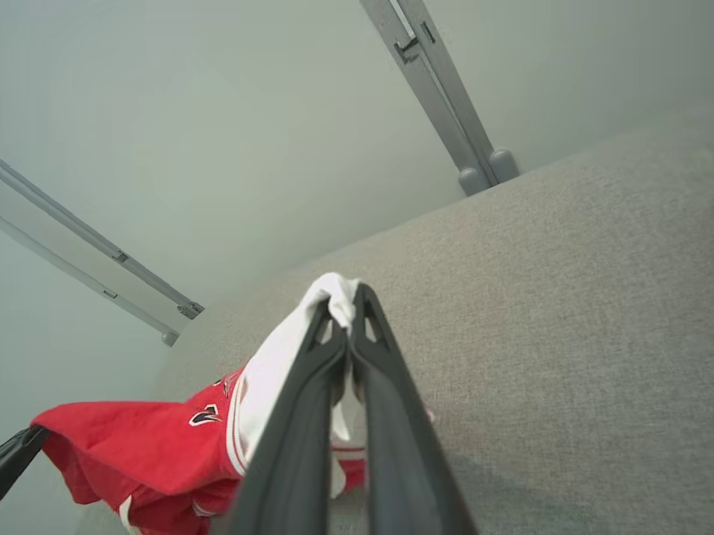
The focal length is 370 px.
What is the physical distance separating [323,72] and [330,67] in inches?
0.56

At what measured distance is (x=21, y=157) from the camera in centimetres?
75.6

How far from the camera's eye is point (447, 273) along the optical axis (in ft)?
1.162

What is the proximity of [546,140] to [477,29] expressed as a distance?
220mm

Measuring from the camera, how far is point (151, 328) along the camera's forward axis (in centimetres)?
99.0

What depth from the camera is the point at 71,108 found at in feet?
2.174

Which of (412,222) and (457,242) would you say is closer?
(457,242)

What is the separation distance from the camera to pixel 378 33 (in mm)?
539

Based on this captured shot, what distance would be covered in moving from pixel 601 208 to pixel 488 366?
163 mm

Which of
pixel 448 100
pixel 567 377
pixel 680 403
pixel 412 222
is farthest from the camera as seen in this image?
pixel 448 100

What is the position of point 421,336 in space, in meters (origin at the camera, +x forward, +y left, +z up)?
(0.319, -0.055, -0.060)

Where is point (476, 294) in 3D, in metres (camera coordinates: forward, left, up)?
(0.316, -0.101, -0.023)

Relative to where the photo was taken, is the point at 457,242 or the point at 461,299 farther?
the point at 457,242

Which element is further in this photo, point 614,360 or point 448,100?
point 448,100

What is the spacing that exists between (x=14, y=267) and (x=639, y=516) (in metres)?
1.105

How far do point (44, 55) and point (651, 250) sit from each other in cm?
89.1

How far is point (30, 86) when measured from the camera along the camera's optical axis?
0.628m

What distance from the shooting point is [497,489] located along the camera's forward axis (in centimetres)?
21.8

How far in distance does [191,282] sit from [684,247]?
1.051 meters

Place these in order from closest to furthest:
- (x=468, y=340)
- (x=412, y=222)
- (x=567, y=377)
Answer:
(x=567, y=377)
(x=468, y=340)
(x=412, y=222)

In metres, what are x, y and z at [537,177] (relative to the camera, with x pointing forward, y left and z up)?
(0.390, -0.188, 0.094)

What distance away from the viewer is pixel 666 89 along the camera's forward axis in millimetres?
545

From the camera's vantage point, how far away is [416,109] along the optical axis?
615mm
